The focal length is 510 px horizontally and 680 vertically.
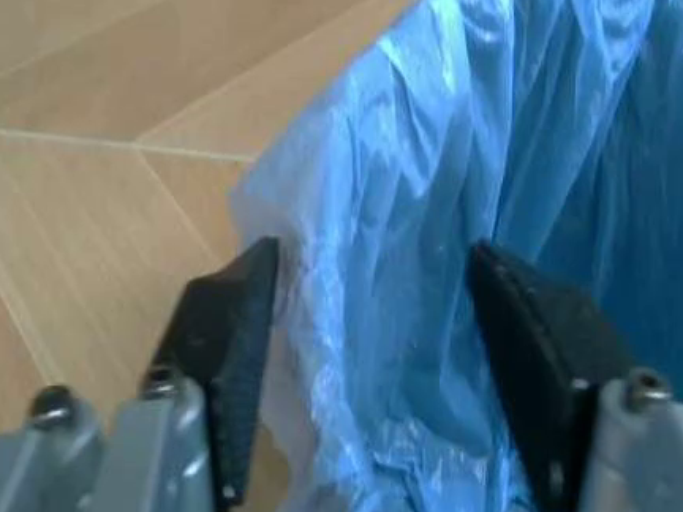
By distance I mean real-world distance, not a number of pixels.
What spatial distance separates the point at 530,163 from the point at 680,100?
0.192ft

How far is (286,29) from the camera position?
553 millimetres

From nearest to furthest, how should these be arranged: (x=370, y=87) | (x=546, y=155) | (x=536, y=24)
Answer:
(x=370, y=87)
(x=536, y=24)
(x=546, y=155)

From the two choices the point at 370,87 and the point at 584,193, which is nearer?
the point at 370,87

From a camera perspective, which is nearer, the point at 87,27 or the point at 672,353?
the point at 672,353

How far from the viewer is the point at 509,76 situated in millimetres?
190

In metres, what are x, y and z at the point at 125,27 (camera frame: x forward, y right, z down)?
(0.527, -0.224, -0.178)

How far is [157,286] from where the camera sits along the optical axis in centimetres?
38.8

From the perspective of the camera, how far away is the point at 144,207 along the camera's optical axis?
1.382 ft

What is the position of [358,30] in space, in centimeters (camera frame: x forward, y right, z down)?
(56.6, 1.9, -18.7)

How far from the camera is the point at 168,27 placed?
535mm

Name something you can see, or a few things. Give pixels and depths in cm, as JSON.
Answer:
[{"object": "bin", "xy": [592, 177], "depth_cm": 23.2}]

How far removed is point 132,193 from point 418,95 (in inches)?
13.10

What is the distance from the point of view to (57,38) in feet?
1.670

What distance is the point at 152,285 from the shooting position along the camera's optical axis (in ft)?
1.273

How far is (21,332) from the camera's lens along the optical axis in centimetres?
35.8

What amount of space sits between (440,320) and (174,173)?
27.3 cm

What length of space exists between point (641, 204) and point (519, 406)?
161mm
